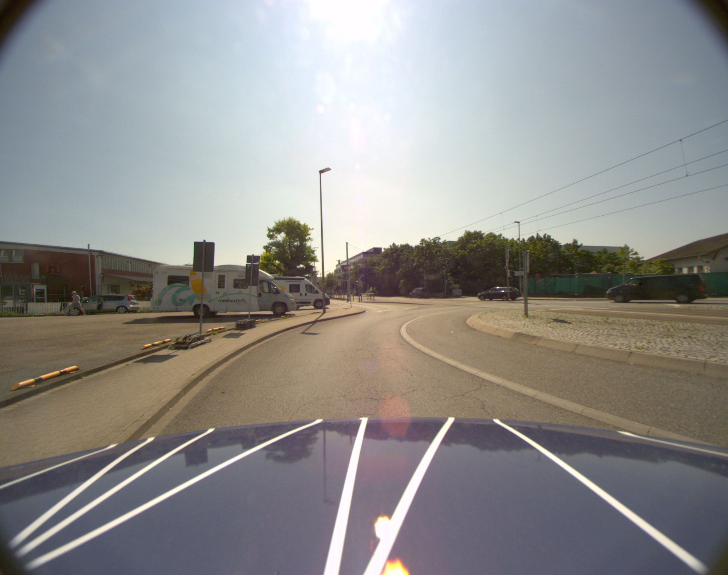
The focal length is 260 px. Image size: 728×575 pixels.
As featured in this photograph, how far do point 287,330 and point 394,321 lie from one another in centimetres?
509

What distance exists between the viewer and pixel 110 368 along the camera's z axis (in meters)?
5.16

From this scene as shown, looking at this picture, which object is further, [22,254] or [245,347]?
[22,254]

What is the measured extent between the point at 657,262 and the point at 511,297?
28.4 m

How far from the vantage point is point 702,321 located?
32.7ft

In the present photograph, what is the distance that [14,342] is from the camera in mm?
6993

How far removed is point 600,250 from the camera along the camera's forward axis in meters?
57.7

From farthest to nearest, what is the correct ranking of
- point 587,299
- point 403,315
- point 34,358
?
point 587,299 > point 403,315 > point 34,358

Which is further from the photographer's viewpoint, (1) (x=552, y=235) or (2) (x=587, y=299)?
(1) (x=552, y=235)

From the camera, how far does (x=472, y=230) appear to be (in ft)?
151

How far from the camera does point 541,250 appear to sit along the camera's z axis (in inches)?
1834

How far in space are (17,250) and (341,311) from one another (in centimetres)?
4404

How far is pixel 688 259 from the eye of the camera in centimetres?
3035

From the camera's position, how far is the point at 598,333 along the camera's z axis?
6.72 m

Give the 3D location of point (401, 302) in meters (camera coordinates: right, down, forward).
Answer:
(4.19, 1.40, 29.52)

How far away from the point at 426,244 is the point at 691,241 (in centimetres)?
4096

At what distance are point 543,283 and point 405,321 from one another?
25.2 meters

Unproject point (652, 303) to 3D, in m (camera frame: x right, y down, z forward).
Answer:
(19.66, 0.90, 17.53)

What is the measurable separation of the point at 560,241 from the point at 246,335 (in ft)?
196

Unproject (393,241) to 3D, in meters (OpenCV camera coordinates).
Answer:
(7.39, -12.71, 67.04)

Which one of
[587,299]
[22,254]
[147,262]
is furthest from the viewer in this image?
[147,262]

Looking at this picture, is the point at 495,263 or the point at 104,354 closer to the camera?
the point at 104,354

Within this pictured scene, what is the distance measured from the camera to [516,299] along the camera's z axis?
88.5 ft
